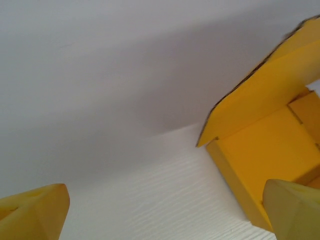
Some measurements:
The off-center distance of the paper box at (272, 161) from the gripper centerline is 144 millimeters to the right.
The distance between the lens and the paper box at (272, 161) is 253 millimeters.
